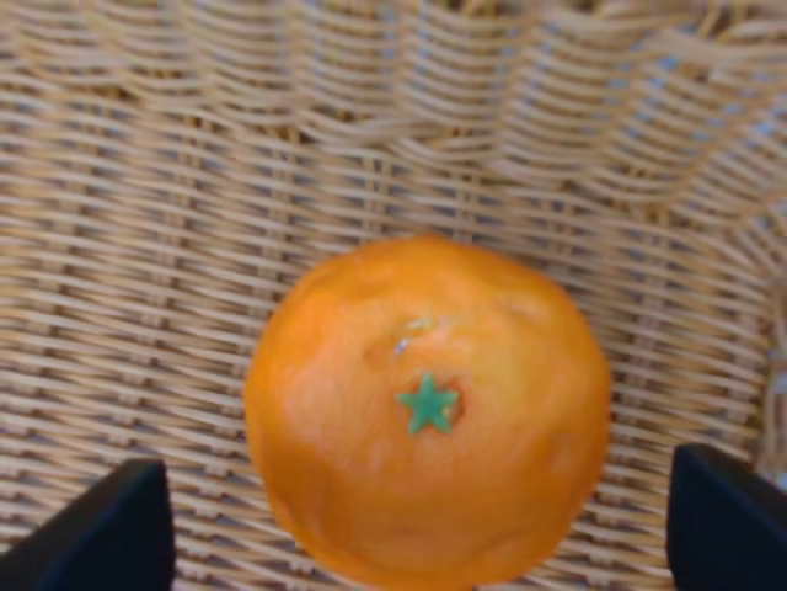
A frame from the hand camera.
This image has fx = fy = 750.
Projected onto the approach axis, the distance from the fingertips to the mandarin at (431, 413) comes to 1.5 centimetres.
